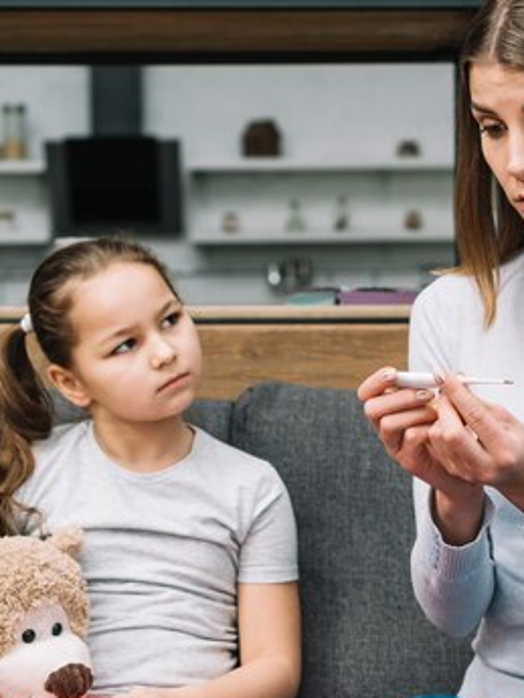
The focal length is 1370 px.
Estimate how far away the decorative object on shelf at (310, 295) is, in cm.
206.1
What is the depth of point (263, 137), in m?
6.117
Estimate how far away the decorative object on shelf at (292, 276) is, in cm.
550.0
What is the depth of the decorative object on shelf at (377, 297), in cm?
201.2
